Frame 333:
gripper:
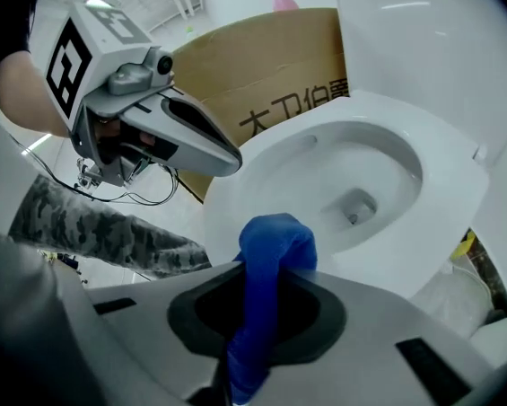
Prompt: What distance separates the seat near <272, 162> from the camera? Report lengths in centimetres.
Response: Close to 30.1 centimetres.

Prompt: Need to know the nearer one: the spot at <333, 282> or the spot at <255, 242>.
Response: The nearer one is the spot at <333, 282>.

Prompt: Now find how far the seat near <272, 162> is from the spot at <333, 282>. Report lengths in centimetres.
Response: ~27.3 centimetres

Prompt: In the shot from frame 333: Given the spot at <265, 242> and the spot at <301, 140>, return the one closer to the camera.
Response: The spot at <265, 242> is nearer the lens.

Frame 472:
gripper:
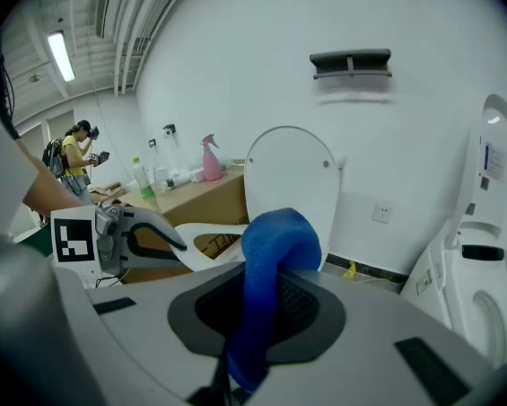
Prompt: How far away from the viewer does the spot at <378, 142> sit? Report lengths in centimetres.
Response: Roughly 37.9 centimetres from the viewpoint.

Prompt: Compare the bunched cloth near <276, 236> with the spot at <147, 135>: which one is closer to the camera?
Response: The bunched cloth near <276, 236>, it seems.

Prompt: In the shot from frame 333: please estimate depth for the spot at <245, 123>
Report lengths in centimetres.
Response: It's roughly 30.0 centimetres from the lens.

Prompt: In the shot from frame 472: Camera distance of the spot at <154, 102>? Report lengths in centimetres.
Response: Somewhere near 159.8 centimetres.

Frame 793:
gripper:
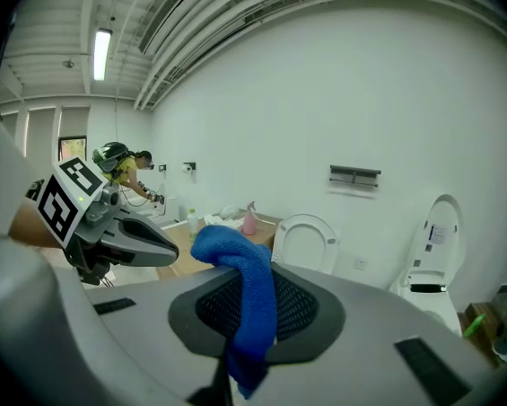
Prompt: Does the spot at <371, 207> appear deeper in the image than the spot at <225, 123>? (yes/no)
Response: No.

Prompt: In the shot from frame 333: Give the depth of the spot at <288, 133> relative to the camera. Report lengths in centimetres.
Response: Estimated at 26.5 centimetres.

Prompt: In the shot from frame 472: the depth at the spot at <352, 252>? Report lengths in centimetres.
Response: It's about 65.7 centimetres away.

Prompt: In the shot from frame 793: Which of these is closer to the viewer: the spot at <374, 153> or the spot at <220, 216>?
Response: The spot at <374, 153>, it seems.

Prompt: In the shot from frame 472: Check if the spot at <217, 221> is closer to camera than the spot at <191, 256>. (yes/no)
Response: No.

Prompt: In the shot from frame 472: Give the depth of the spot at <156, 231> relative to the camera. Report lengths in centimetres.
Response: Around 19.1 centimetres.

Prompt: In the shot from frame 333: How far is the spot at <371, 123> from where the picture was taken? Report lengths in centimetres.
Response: I'd say 18.0 centimetres.

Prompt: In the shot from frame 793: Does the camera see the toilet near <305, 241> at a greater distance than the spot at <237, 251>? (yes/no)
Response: Yes.

